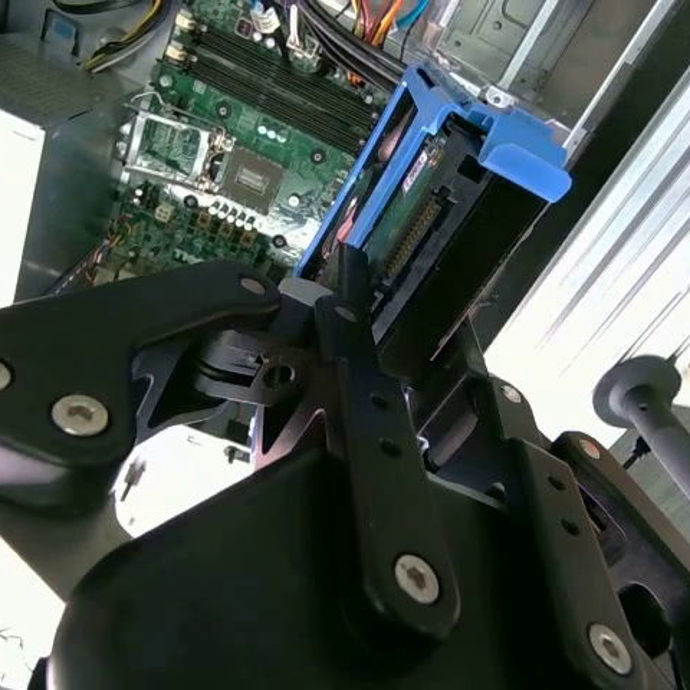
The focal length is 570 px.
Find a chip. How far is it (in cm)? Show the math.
Position in the image: (252, 180)
Edge pixels: (225, 169), (277, 191)
Apparent size = √((277 - 225)² + (191 - 169)²) = 56 px
Physical size ≈ 4.2 cm
Distance from the camera = focal length × physical size / apparent size = 570 × 4.2 / 56 = 42.8 cm
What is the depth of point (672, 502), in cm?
189.2
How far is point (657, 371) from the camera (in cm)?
53.0
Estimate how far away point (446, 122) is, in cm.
13.9
